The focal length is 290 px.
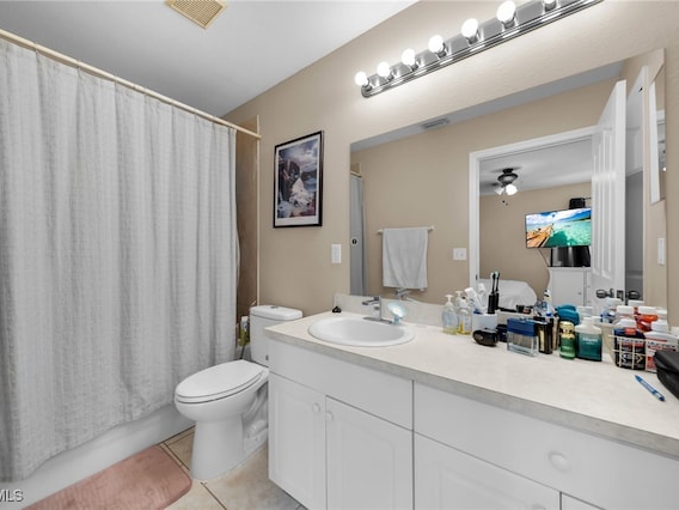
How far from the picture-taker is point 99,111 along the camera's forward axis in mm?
1381

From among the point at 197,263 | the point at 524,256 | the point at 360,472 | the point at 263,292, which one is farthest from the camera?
the point at 263,292

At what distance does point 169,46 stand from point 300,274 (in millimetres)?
1569

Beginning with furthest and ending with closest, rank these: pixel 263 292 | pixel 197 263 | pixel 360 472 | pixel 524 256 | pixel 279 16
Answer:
pixel 263 292 > pixel 197 263 > pixel 279 16 > pixel 524 256 > pixel 360 472

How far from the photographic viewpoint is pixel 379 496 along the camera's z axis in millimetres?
947

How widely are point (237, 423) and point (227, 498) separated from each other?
12.5 inches

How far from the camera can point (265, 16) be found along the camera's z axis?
1.44 metres

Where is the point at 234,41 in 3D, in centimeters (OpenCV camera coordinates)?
(-60, -122, 159)

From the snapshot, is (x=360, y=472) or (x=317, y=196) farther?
(x=317, y=196)

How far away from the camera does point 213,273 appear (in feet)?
6.24

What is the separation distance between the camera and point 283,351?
1218mm

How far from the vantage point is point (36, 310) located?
3.83 feet

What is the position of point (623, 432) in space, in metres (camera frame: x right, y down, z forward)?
(0.57, 0.36, 0.61)

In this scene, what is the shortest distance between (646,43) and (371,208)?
3.61ft

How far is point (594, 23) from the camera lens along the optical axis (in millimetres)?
1065

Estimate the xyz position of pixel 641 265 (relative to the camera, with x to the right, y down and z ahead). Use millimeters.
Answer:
(973, 33, 988)

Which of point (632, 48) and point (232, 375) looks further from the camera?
point (232, 375)

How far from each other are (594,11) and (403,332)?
4.44ft

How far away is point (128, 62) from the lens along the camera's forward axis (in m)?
1.73

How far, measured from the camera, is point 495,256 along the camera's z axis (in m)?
1.26

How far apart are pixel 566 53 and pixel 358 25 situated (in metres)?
0.98

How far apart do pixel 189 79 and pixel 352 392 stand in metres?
2.20
